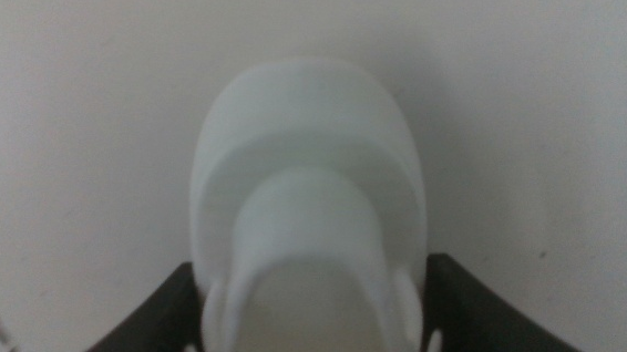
* **depth order the shoe at 305,171 vs the surface at 433,231 - farther:** surface at 433,231
* **estimated depth of the surface at 326,30 (mm):** 111
* **camera range to the surface at 358,11 (mm):** 109
* **the surface at 461,83 distance from lens (mm):** 116
* **spatial distance the surface at 242,19 to the surface at 11,234 (mm):** 82
